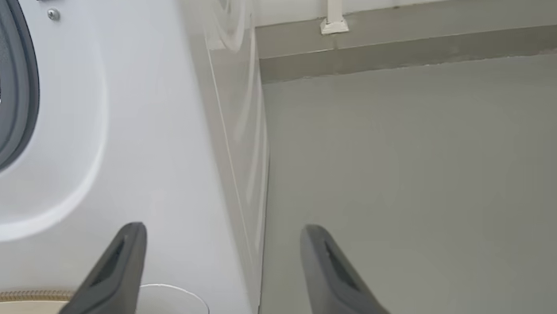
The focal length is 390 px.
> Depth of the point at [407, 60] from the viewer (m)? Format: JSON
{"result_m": 1.052}
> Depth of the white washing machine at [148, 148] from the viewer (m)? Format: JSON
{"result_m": 0.325}
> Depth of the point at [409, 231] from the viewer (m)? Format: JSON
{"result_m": 0.634}
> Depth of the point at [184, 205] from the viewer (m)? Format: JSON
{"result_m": 0.365}
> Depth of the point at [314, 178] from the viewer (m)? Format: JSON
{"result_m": 0.755}
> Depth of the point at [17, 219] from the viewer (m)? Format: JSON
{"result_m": 0.401}
